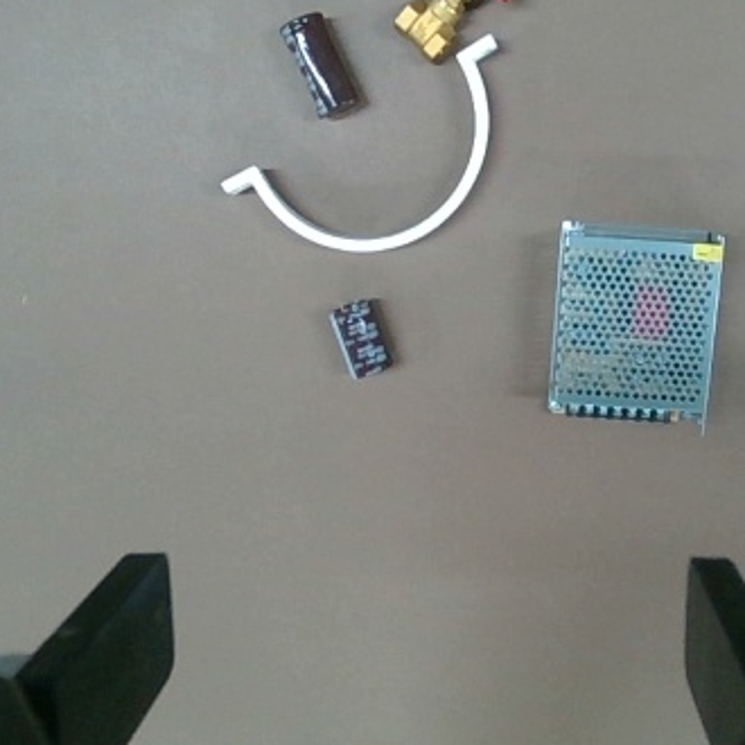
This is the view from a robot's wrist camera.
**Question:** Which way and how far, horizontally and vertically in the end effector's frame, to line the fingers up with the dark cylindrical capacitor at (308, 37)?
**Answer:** left 10 cm; up 18 cm

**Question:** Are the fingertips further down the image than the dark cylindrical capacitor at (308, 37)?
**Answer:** yes

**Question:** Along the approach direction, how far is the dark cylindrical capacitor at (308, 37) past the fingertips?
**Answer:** 40 cm

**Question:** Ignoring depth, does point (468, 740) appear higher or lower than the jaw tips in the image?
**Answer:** lower

